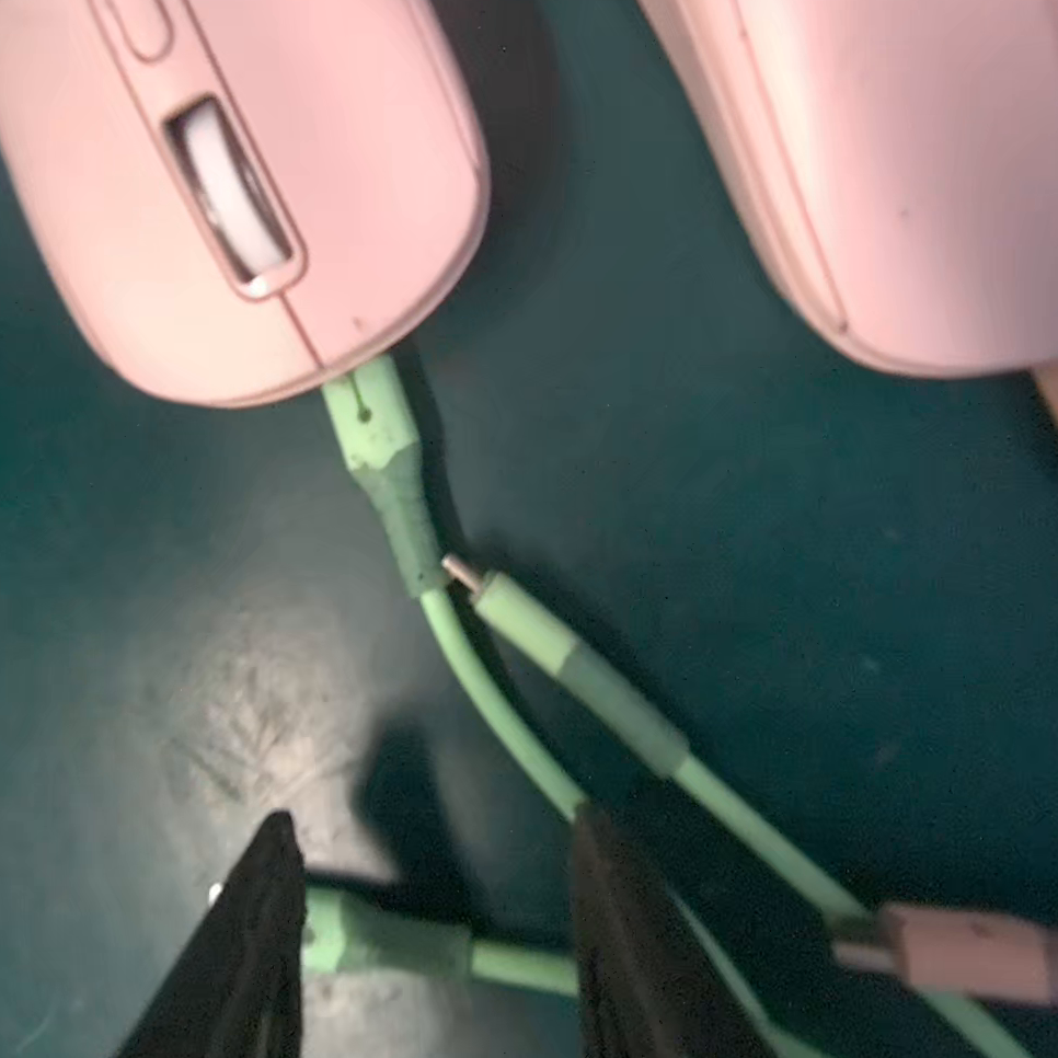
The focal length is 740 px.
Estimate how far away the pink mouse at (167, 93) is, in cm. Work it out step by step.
Physical size: about 5.5 cm
Opposite edges: (3, 152), (427, 1)
Size in the image = sqrt((427 - 3)^2 + (152 - 1)^2) = 450 px
Depth = focal length * physical size / size in the image = 740 * 5.5 / 450 = 9.0 cm
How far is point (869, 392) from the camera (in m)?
0.10
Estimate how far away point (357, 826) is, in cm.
11.0
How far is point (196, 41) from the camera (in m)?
0.08
